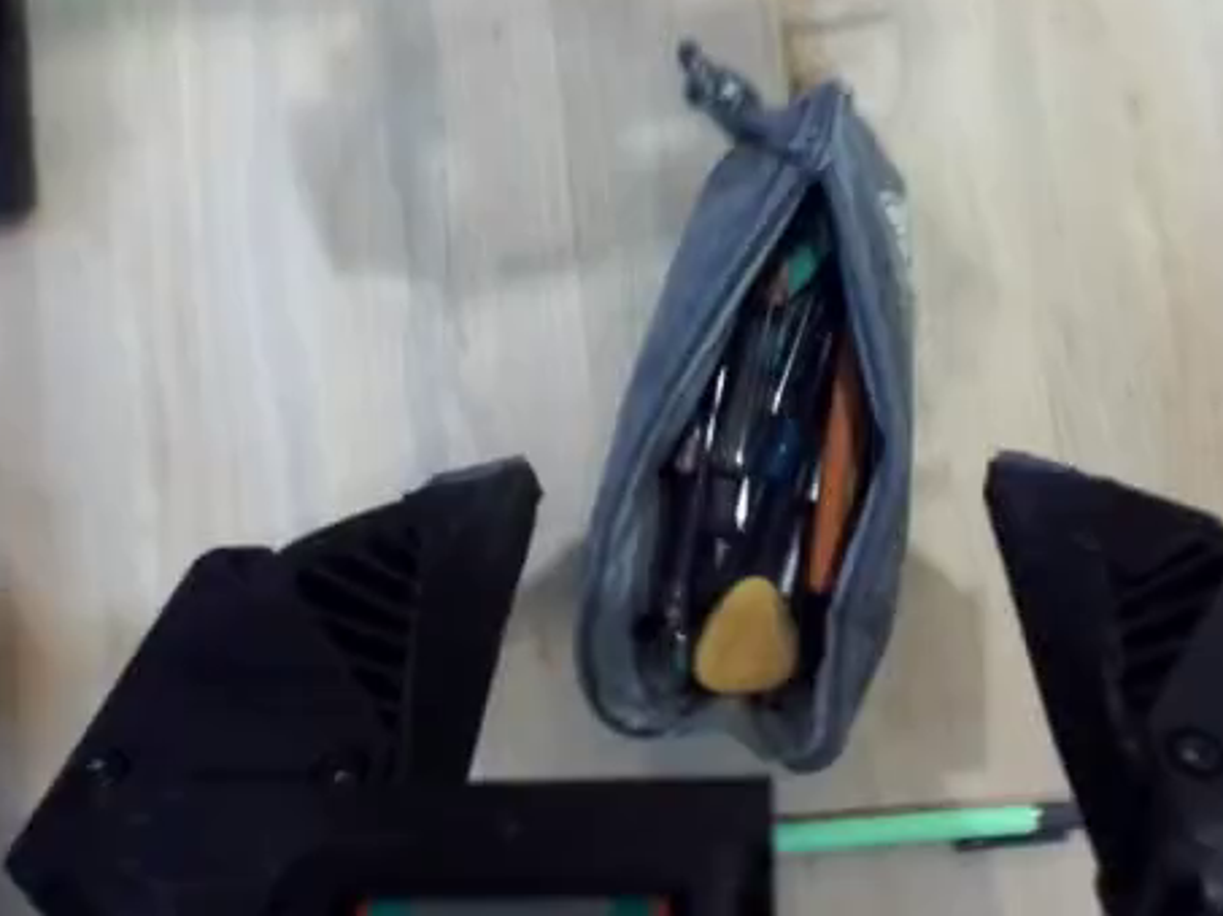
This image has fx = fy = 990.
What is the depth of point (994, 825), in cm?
37.2
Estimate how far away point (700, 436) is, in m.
0.348
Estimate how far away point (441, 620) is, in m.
0.168
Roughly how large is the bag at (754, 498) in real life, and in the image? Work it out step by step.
True span ≈ 22.0 cm
Edge pixels: (711, 728), (834, 86)
Span in pixels = √((834 - 711)² + (728 - 86)²) = 654 px
